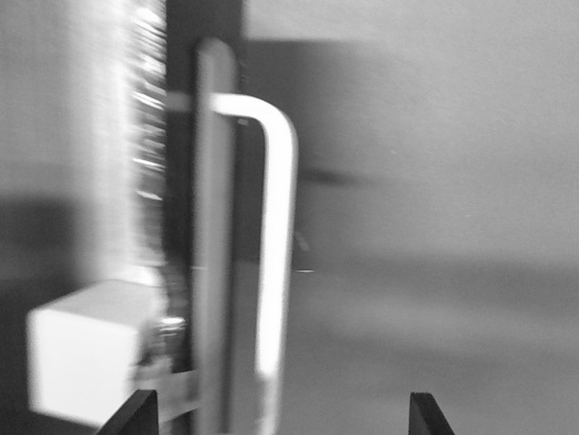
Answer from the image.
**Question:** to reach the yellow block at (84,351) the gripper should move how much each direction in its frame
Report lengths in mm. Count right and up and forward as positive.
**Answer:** -84, +15, +13

